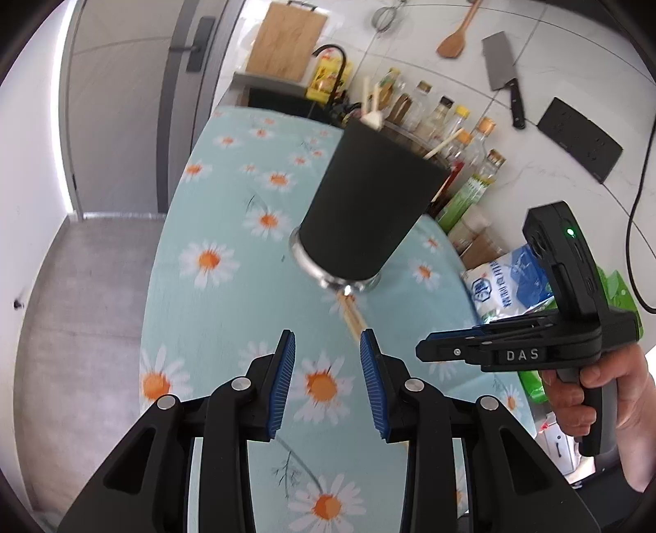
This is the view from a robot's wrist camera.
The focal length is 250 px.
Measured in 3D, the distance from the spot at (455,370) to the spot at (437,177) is 22 cm.
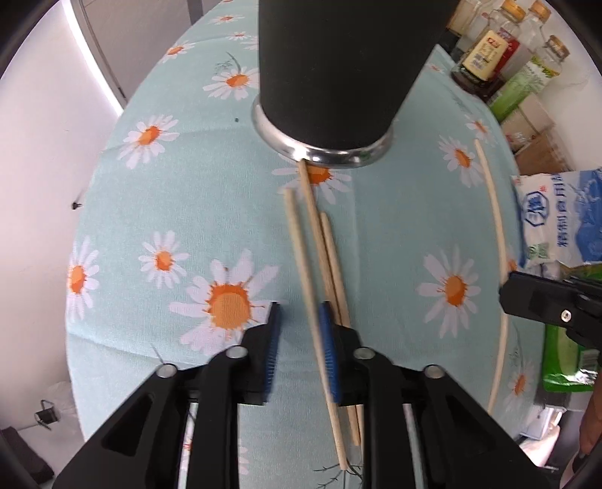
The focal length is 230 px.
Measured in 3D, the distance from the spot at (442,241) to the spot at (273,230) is 12 cm.
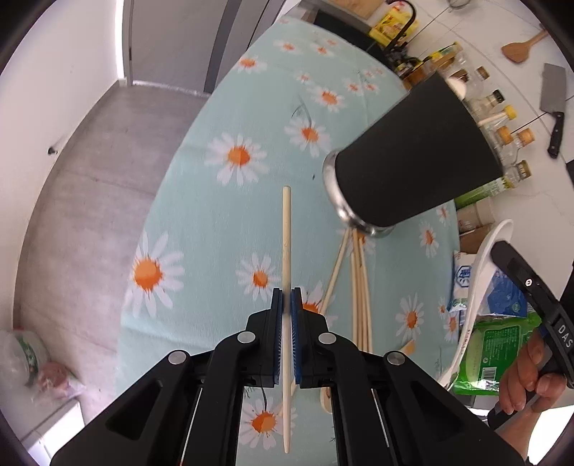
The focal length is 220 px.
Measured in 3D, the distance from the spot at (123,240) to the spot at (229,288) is 102 cm.
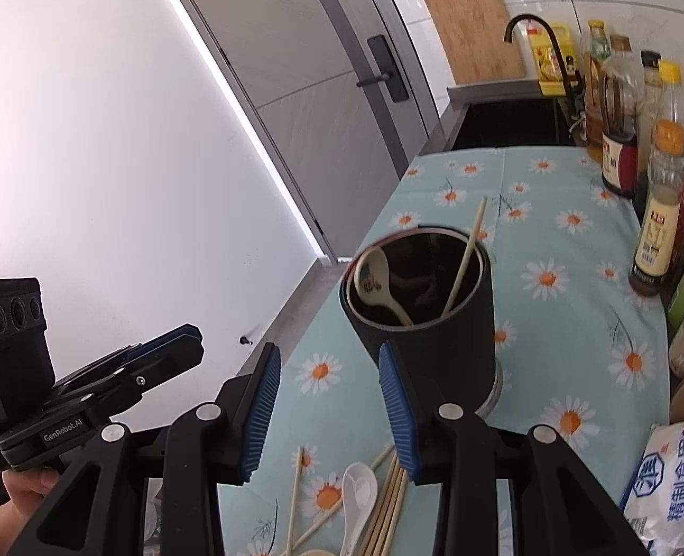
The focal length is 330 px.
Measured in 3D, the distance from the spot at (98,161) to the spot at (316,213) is 120 cm.
